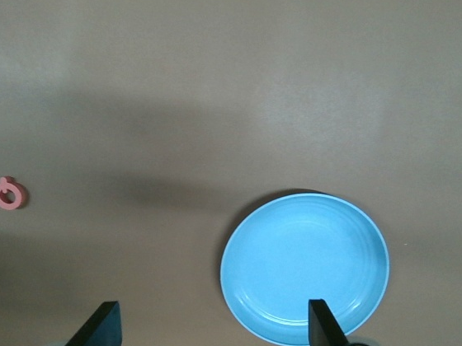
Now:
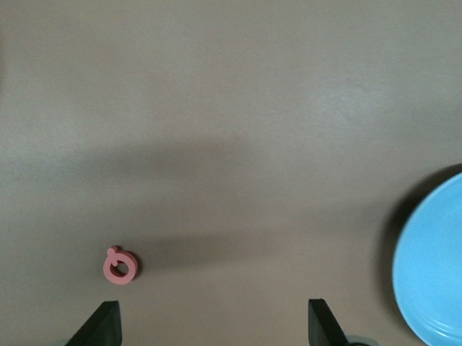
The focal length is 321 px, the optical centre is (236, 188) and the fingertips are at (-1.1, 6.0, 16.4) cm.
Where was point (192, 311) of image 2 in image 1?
[62, 247]
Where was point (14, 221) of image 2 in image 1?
out of view
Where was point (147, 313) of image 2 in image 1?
[23, 238]
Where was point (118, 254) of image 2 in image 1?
[9, 184]
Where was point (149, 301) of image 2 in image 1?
[28, 229]
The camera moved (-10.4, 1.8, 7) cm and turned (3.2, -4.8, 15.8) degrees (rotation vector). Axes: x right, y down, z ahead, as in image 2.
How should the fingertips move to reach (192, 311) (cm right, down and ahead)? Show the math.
In image 1: (62, 247)
Lens distortion: small
With the camera's turn undone = (62, 247) rotated by (-3.2, 4.8, -15.8) degrees = (117, 304)
Disparity in x = 117 - 192 = -75 px
Pixels from centre = 117 - 236 = -119 px
Depth = (focal length × move right - pixels from centre × move ahead) / disparity = (321 × (-10.4) - (-119) × 7) / (-75) = (-3338.4 - (-833)) / (-75) = -2505.4 / (-75) = 33.4 cm
Right of the camera ≈ -4.6 cm
Down from the camera ≈ 13.0 cm
Offset = (right, down, depth) - fingertips = (-4.6, 13.0, 33.4) - (-1.1, 6.0, 16.4) = (-3.5, 7.0, 17.0) cm
If I closed now, would that point be between the fingertips? no
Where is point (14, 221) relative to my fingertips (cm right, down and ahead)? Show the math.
In image 1: out of view, so can't triangulate
Estimated depth ≈ 31.5 cm
Right of the camera ≈ -22.1 cm
Down from the camera ≈ 3.3 cm
Offset = (right, down, depth) - fingertips = (-22.1, 3.3, 31.5) - (-1.1, 6.0, 16.4) = (-21.0, -2.7, 15.1) cm
If I closed now, would that point be between the fingertips? no
